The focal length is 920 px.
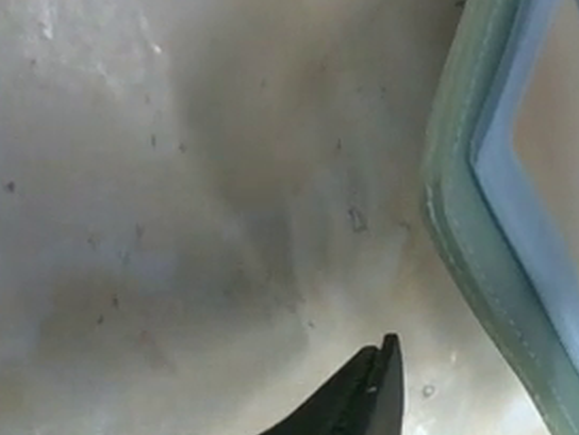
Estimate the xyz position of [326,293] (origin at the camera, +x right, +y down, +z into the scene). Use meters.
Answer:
(0.007, 0.013, 0.159)

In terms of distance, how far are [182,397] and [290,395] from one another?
0.071 feet

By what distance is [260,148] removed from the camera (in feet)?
0.462

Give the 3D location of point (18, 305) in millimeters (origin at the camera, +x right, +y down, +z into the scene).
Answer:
(-33, 11, 127)

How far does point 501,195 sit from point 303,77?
3.4 cm

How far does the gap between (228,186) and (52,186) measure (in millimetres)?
25

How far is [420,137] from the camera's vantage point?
0.524ft

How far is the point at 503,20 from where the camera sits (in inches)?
5.49

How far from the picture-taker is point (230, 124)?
13.7cm

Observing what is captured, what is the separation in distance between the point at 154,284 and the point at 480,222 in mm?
47

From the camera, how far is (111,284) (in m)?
0.134

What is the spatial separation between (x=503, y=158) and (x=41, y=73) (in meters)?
0.064

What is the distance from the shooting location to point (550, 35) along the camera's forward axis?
148 millimetres

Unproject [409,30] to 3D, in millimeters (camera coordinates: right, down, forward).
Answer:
(20, -30, 150)

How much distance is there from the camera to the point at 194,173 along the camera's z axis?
13.6cm

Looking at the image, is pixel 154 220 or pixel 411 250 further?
pixel 411 250

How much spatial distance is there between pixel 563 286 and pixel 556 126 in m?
0.028

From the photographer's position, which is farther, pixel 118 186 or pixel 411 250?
pixel 411 250

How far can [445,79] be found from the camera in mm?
138

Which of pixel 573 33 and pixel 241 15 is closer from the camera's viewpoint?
pixel 241 15

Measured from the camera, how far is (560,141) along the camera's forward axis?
154mm
